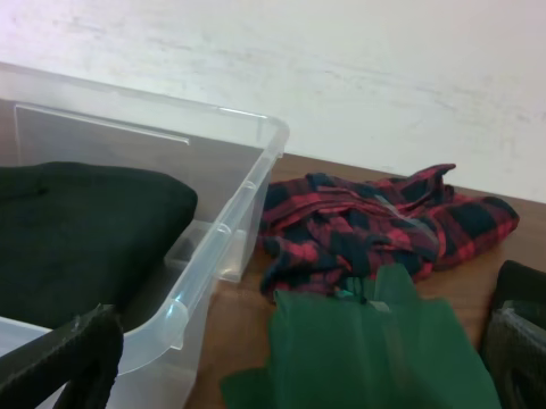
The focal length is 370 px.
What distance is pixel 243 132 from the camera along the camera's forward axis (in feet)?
1.170

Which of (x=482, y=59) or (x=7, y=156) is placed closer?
(x=7, y=156)

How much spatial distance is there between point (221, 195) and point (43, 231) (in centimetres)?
16.5

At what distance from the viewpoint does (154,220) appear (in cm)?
29.0

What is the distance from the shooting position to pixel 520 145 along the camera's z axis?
54.5 centimetres

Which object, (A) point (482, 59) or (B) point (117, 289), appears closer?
(B) point (117, 289)

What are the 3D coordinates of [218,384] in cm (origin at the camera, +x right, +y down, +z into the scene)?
(-3.7, 12.5, 25.8)

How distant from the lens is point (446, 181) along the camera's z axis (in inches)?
23.49

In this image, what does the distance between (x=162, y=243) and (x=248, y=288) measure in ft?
0.312

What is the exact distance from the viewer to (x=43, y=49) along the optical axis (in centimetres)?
62.6

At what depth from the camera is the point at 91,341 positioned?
0.083 metres

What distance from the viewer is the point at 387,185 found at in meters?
0.466

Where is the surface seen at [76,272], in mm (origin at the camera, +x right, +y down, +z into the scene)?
(-121, 42, 239)

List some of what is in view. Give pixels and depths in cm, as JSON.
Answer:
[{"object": "green garment", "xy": [370, 340], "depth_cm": 23.2}, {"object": "red plaid shirt", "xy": [386, 227], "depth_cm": 36.9}]

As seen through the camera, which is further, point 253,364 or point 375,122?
point 375,122

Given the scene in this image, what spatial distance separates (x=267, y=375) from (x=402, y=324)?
3.91 inches

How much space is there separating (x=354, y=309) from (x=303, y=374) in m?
0.060

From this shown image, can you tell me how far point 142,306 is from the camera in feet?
1.005
